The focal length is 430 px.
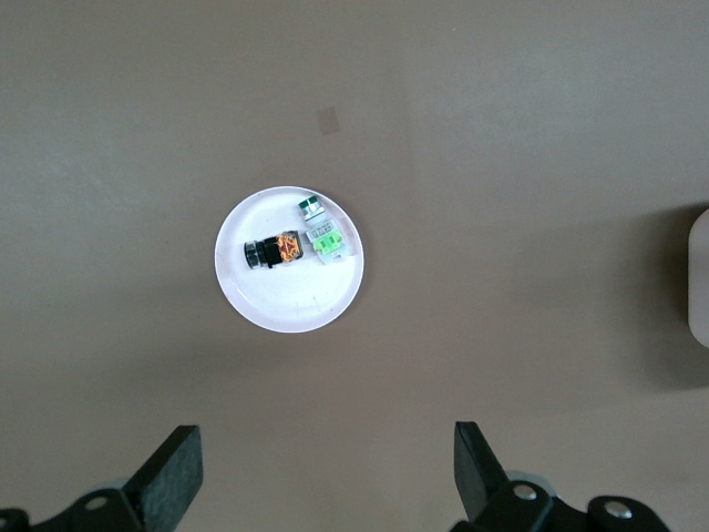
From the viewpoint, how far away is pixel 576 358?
0.577 m

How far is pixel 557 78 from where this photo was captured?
0.511m

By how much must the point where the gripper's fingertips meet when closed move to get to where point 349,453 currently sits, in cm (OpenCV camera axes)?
(-0.1, 19.4, 43.5)

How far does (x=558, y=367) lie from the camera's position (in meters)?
0.579

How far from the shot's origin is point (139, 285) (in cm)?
55.3

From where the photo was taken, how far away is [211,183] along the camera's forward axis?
530mm

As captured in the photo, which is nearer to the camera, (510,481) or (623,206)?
(510,481)

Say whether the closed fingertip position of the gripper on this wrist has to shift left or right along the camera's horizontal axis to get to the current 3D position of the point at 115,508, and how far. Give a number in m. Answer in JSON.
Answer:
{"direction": "left", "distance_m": 0.047}

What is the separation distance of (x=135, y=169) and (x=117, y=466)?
0.412 meters

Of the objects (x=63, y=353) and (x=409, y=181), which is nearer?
(x=409, y=181)

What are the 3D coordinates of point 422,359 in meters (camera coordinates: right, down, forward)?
(0.087, 0.119, 0.575)

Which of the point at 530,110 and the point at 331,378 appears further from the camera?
the point at 331,378

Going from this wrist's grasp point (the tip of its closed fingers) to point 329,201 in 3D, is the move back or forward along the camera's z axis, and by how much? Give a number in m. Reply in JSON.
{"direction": "forward", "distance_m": 0.354}

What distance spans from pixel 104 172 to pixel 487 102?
47.7cm

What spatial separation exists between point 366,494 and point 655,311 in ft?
1.540

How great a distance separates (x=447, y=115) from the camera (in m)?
0.518

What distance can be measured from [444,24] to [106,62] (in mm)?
401

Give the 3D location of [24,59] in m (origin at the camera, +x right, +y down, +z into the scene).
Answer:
(-0.392, -0.249, 0.503)

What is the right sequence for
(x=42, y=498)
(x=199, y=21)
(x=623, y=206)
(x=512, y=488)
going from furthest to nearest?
(x=42, y=498) > (x=623, y=206) > (x=199, y=21) > (x=512, y=488)

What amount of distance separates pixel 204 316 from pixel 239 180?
183 millimetres

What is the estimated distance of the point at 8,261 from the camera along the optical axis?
1.788 feet

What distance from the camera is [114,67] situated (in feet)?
1.655

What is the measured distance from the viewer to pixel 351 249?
539 millimetres

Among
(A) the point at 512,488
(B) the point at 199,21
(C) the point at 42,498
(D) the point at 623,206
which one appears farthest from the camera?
(C) the point at 42,498

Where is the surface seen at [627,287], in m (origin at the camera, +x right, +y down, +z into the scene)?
(0.354, 0.022, 0.560)

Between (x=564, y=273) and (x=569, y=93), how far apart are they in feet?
0.726

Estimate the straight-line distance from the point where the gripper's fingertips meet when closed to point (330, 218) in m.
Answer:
0.384
